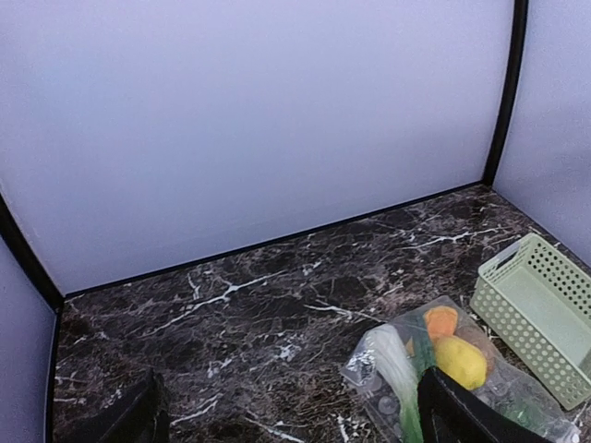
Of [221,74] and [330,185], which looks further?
[330,185]

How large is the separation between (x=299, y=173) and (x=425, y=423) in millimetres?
553

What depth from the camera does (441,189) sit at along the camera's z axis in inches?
31.38

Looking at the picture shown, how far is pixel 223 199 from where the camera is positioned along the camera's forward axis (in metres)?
0.58

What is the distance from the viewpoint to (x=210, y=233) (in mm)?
616

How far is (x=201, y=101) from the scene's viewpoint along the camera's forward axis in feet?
1.55

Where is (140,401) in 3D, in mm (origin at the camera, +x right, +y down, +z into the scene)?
(-41, 50, 73)

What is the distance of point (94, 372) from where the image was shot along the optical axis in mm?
408

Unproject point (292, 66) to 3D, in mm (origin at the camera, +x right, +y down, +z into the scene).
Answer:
(8, -262, 491)

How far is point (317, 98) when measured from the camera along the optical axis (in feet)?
1.77

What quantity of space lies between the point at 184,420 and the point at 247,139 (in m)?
0.46

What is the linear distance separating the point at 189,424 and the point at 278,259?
34.2 cm

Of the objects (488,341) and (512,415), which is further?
(488,341)

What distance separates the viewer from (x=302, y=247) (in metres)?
0.63

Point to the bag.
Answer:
[442, 364]

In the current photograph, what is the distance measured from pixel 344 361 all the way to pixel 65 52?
62.3 cm

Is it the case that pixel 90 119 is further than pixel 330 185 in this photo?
No

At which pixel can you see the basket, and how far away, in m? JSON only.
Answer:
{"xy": [502, 268], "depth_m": 0.485}

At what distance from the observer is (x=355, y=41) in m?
0.50
